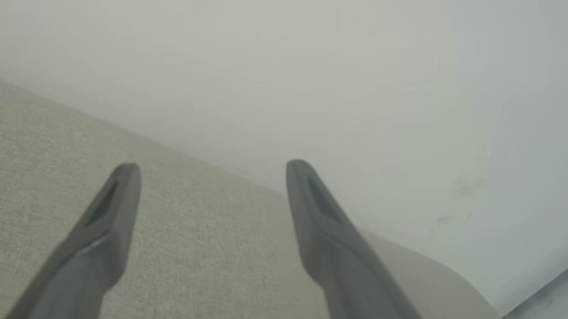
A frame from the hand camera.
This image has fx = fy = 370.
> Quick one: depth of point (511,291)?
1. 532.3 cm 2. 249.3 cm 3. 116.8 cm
3
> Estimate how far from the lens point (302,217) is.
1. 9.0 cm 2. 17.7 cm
1
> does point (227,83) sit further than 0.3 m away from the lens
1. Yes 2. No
1
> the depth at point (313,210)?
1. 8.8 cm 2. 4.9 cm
1
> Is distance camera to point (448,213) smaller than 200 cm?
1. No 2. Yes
2
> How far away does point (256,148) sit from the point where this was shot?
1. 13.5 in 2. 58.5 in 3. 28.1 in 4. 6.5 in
3
